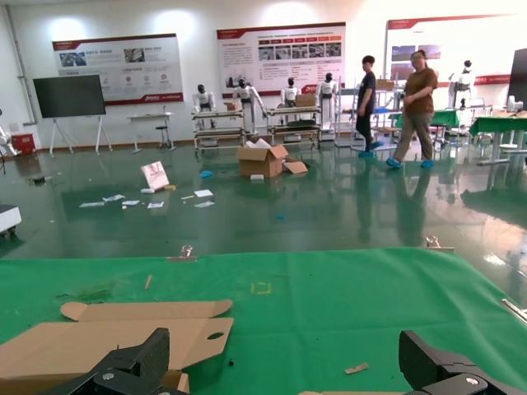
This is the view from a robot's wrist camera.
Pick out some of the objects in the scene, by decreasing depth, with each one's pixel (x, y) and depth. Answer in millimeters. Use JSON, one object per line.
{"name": "white humanoid robot", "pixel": [203, 100], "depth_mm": 6824}
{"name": "white humanoid robot", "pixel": [248, 95], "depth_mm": 6809}
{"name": "white humanoid robot", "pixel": [326, 91], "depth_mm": 6758}
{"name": "flat brown cardboard box", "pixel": [303, 99], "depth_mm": 6677}
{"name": "wall poster board", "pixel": [266, 57], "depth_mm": 6585}
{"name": "flat brown cardboard box", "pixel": [230, 106], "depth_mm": 6564}
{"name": "wall poster board", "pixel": [140, 69], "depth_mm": 6495}
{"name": "white humanoid robot", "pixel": [460, 85], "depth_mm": 6315}
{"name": "black display screen", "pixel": [69, 96], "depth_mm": 6232}
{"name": "wall poster board", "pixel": [490, 42], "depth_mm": 6155}
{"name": "flat brown cardboard box", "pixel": [268, 162], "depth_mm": 4302}
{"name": "white paper sheet", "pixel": [200, 193], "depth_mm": 4158}
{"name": "open brown cardboard box", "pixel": [44, 356], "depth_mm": 429}

